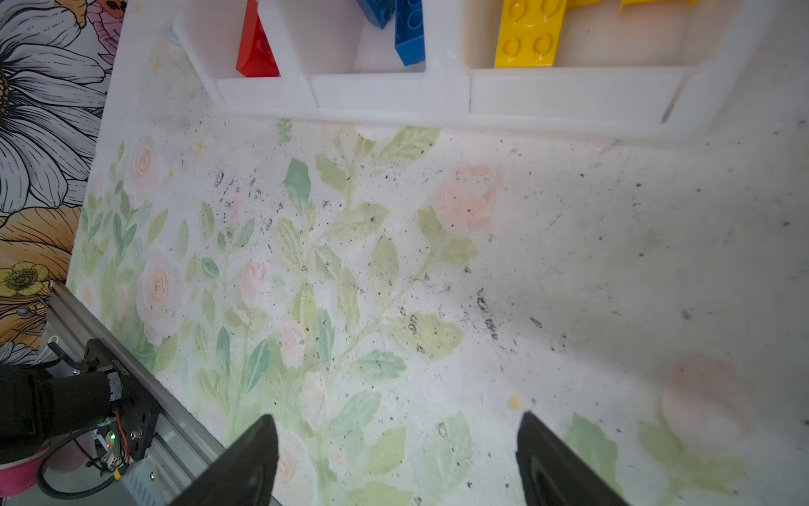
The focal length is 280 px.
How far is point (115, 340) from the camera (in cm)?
40.6
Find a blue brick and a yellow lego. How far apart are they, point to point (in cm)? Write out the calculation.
Blue brick: at (411, 28), depth ≈ 19.8 cm
Yellow lego: at (532, 18), depth ≈ 15.1 cm
Difference across the image ≈ 7.0 cm
Depth difference = 19.8 - 15.1 = 4.7 cm
Total distance = √(difference across the image² + depth difference²) = √(7.0² + 4.7²) = 8.4 cm
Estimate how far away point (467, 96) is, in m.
0.159
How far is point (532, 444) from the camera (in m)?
0.081
